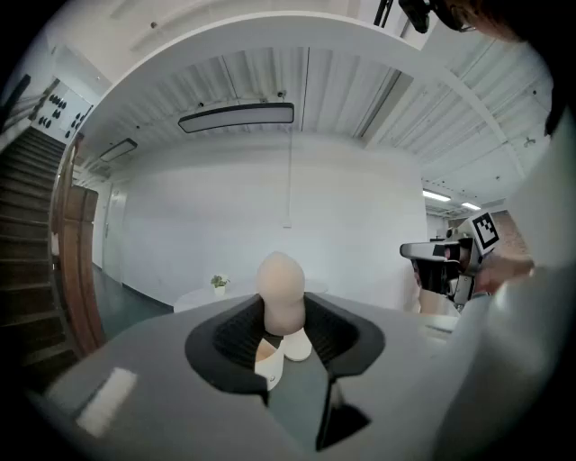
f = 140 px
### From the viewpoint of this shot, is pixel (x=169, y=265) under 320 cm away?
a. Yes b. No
a

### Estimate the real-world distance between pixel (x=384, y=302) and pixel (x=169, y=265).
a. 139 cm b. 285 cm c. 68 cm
b

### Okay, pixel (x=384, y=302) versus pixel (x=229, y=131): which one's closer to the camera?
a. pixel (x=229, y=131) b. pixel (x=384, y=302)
b

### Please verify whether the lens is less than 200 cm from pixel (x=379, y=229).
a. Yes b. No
a

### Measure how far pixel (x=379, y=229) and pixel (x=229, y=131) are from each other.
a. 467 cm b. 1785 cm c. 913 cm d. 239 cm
d

